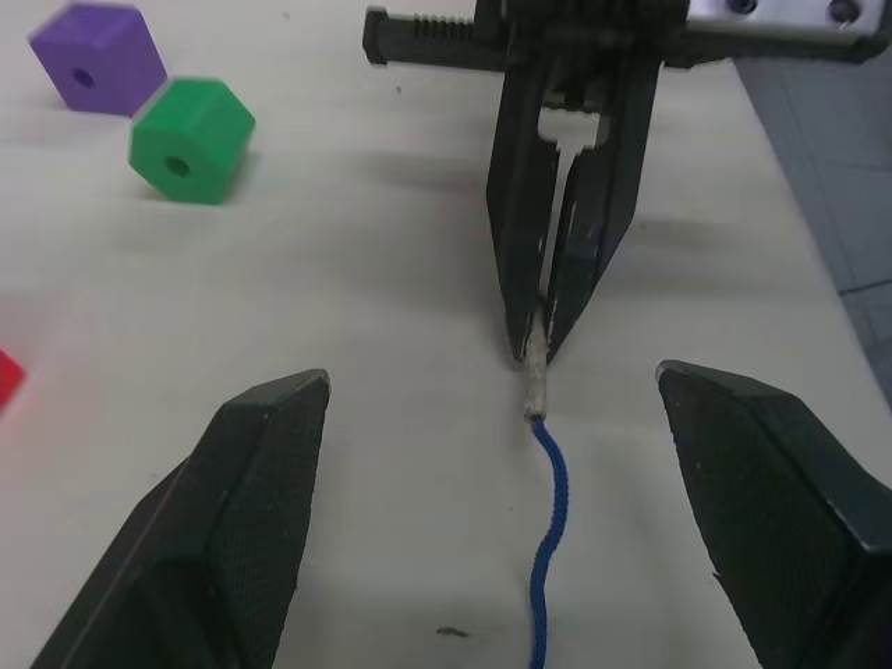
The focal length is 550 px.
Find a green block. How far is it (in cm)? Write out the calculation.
Location: (190, 138)
Endpoints: (164, 195), (213, 79)
Size in pixels = sqrt((213 - 164)**2 + (195 - 79)**2) = 126 px
True size ~ 4.2 cm
Distance = focal length * true size / size in pixels = 550 * 4.2 / 126 = 18.3 cm
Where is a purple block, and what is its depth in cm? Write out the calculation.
Location: (98, 52)
Endpoints: (56, 87), (147, 31)
Size in pixels = sqrt((147 - 56)**2 + (87 - 31)**2) = 107 px
True size ~ 4.3 cm
Distance = focal length * true size / size in pixels = 550 * 4.3 / 107 = 22.1 cm
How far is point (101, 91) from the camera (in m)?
0.219
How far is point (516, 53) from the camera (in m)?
0.132
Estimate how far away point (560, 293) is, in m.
0.131
